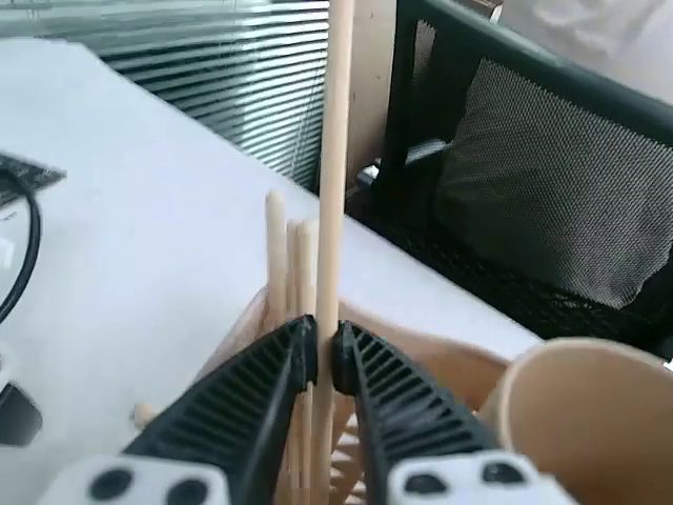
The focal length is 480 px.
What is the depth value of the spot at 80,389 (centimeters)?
28.2 cm
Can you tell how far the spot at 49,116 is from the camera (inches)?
18.2 in
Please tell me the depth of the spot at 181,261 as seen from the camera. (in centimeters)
36.5 cm
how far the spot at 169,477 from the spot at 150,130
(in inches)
18.2 in
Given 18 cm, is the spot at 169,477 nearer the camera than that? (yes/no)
Yes
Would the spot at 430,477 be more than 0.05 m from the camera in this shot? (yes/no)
Yes
